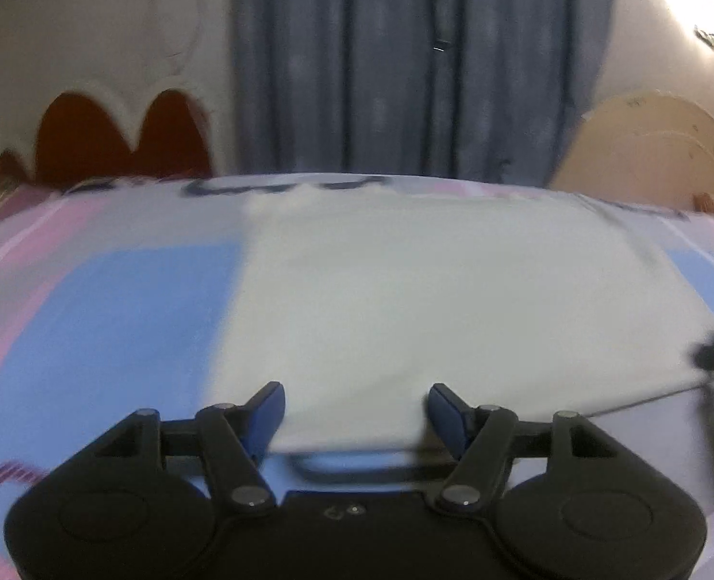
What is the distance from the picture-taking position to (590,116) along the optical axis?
3.536 feet

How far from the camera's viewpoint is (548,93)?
1.01 metres

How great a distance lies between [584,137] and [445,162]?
611mm

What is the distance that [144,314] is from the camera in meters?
0.21

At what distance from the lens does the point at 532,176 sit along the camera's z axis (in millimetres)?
1144

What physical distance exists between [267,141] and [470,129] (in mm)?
702

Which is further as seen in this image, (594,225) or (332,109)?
(332,109)

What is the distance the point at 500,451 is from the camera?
0.08 meters

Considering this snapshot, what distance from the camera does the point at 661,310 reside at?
8.15 inches

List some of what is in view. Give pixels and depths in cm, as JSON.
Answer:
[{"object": "cream garment", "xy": [438, 299], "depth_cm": 21.0}, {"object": "patterned bedsheet", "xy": [115, 309], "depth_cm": 21.2}]

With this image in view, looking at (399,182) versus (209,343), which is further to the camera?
(399,182)

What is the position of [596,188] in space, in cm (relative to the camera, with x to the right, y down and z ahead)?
(101.5, -45.0, 123.1)

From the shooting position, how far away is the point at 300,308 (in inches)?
7.81

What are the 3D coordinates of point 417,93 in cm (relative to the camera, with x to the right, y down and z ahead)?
(21.0, -69.0, 110.4)

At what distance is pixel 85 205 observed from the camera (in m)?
0.37

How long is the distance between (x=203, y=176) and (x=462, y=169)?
3.093 feet

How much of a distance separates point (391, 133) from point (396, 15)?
0.44m

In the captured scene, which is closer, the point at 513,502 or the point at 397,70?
the point at 513,502
